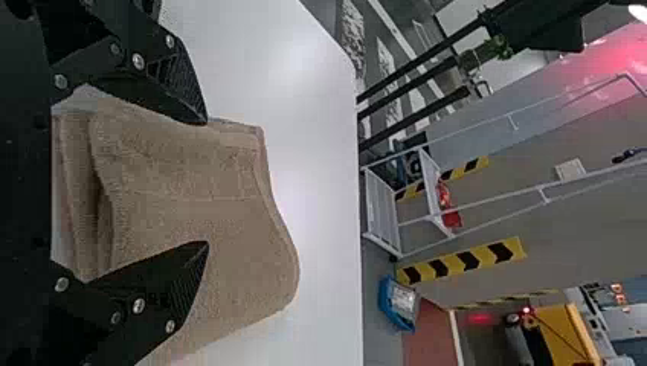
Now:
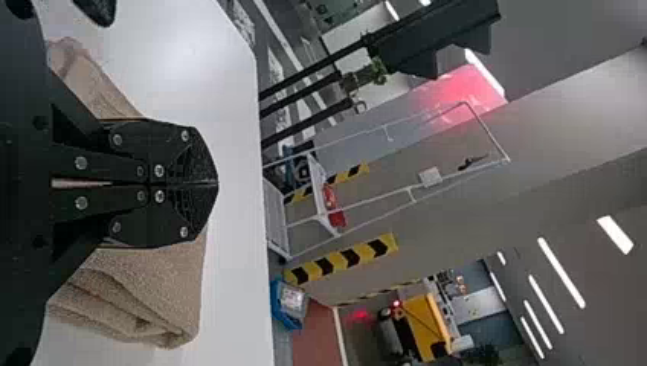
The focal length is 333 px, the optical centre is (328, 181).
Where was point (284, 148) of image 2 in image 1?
[395, 142]
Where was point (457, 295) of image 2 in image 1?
[612, 305]
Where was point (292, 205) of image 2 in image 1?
[404, 201]
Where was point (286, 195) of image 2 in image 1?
[397, 191]
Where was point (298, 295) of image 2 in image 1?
[409, 295]
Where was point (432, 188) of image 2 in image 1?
[572, 185]
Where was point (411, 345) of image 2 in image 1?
[545, 359]
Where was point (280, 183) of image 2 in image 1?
[390, 179]
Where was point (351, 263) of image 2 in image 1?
[469, 266]
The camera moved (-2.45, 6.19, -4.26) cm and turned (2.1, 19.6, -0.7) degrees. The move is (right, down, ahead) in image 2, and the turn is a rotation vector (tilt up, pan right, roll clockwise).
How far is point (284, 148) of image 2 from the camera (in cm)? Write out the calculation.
In image 1: (395, 142)
Lens distortion: small
Corrected for the turn = (395, 142) rotated by (-2.1, -19.6, 0.7) degrees = (280, 155)
Parallax in y = 155 - 148 = 7 px, too small to triangulate
Depth by eye ≈ 301.7 cm
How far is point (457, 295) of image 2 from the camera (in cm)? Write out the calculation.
In image 1: (612, 305)
Lens distortion: small
Corrected for the turn = (612, 305) rotated by (-2.1, -19.6, 0.7) degrees = (456, 297)
Parallax in y = 297 - 295 = 2 px, too small to triangulate
Depth by eye ≈ 1207.5 cm
